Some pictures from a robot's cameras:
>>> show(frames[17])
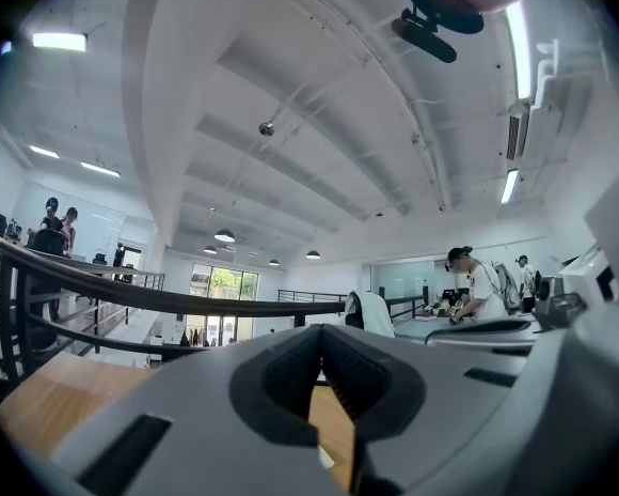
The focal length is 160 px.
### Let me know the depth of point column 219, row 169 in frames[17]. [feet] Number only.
10.7

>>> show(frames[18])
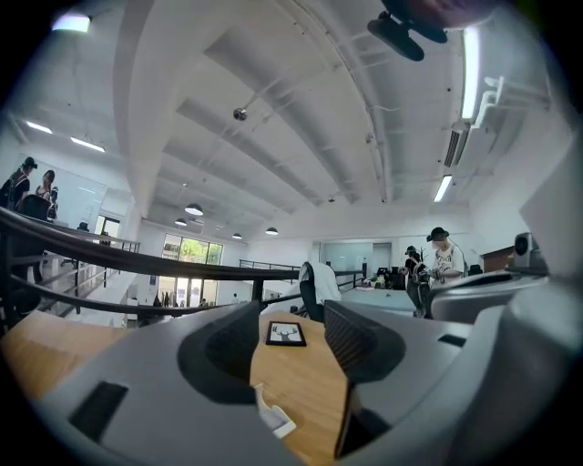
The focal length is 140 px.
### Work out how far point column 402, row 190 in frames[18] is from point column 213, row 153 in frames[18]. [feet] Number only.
17.0

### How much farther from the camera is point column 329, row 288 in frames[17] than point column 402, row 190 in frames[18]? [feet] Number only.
7.3

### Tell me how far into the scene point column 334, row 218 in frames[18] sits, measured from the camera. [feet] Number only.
15.7

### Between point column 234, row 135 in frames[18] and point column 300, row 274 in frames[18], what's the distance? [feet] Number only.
10.1

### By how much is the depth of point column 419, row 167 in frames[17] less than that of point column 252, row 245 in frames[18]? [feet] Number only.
13.0

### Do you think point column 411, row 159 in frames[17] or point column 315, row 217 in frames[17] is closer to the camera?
point column 411, row 159 in frames[17]

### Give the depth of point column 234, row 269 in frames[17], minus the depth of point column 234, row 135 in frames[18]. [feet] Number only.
10.9

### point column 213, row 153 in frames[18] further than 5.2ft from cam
Yes.

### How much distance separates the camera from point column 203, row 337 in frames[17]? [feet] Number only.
16.5

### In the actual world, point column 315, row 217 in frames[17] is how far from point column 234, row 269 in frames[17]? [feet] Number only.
11.7

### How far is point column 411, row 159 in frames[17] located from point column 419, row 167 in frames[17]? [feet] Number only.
1.0

